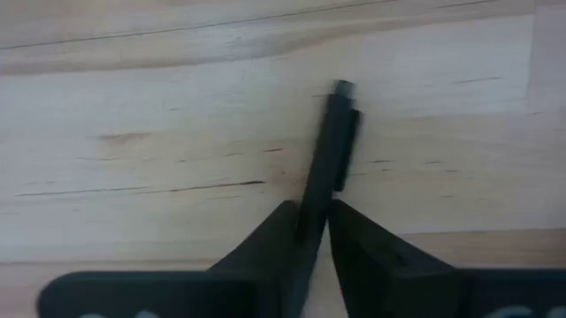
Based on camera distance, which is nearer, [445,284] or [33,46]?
[445,284]

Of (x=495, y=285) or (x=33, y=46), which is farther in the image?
(x=33, y=46)

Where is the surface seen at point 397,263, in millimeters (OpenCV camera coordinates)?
(24, 22, 60)

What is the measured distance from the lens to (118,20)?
0.098m

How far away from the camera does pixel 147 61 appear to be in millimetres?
100

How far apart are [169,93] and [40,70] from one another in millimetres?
50

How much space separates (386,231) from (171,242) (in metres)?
0.081

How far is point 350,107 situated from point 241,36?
0.141ft

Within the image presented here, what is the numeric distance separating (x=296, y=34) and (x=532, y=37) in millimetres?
72

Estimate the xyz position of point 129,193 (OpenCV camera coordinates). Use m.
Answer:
(-0.060, 0.013, 0.110)

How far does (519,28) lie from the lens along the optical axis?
0.284ft

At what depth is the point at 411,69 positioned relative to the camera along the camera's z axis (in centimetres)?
9.2

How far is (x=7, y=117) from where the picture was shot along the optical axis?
109mm

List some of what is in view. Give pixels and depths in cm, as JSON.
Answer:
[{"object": "pen", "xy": [329, 145], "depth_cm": 9.4}]

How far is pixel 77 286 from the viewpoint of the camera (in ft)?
0.117

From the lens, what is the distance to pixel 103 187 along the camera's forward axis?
111 millimetres

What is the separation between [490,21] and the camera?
3.43 inches
